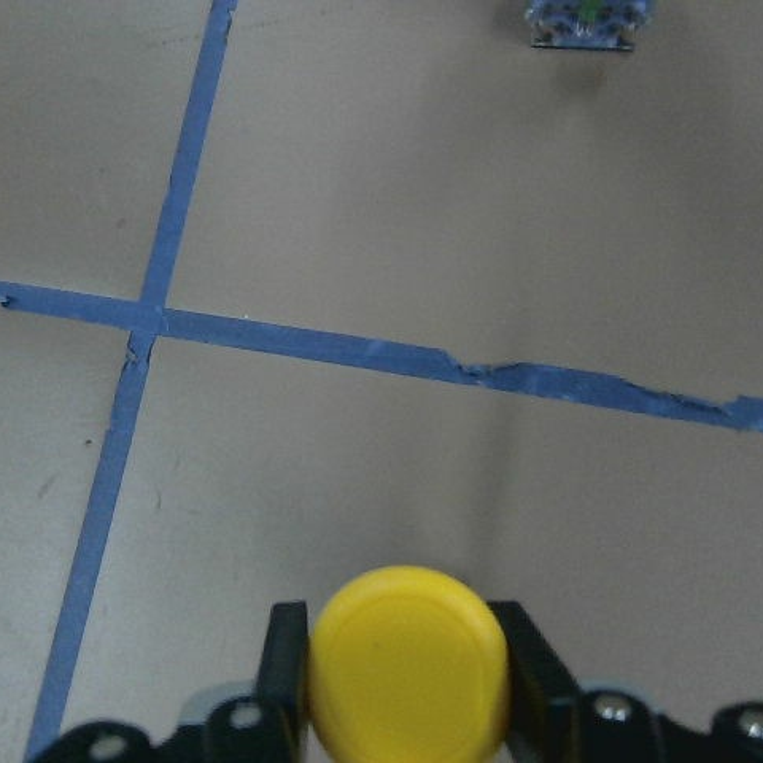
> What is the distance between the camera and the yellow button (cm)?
14.6 cm
